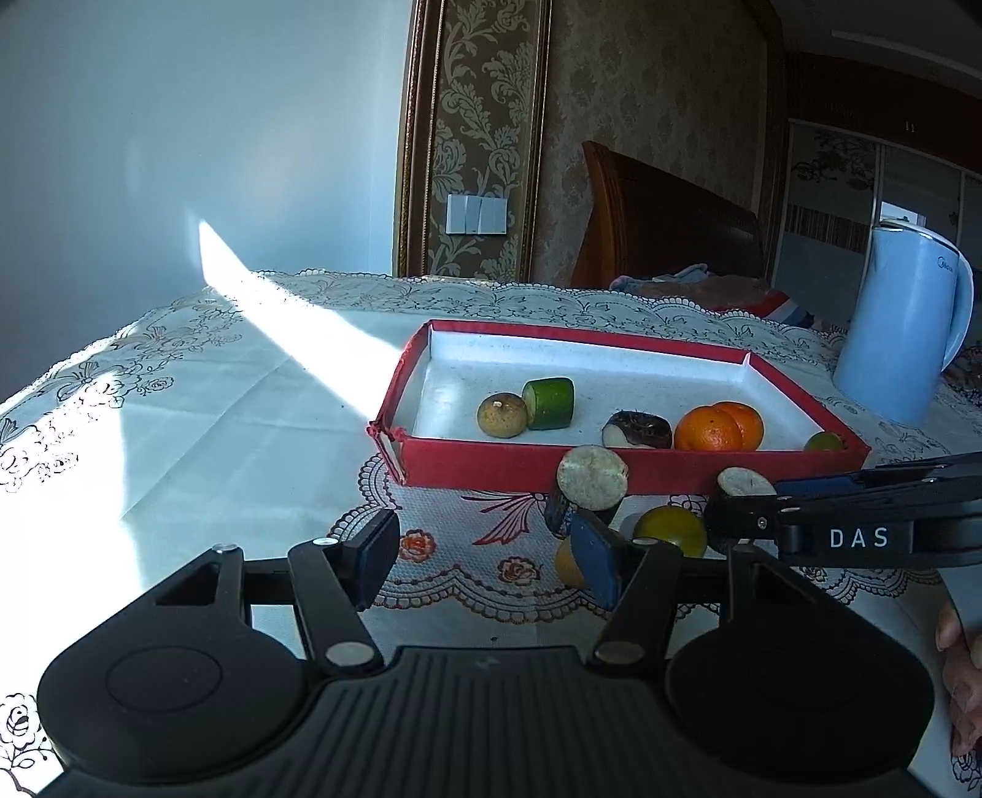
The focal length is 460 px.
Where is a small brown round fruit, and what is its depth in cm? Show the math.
Position in the image: (502, 417)
Edges: (477, 415), (526, 415)
Apparent size = 526 - 477 = 49 px
Real size: about 2.9 cm
Distance from the camera = focal length * real size / apparent size = 460 * 2.9 / 49 = 27.2 cm
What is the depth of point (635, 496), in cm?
23.5
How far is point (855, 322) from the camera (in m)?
0.419
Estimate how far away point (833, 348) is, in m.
0.621
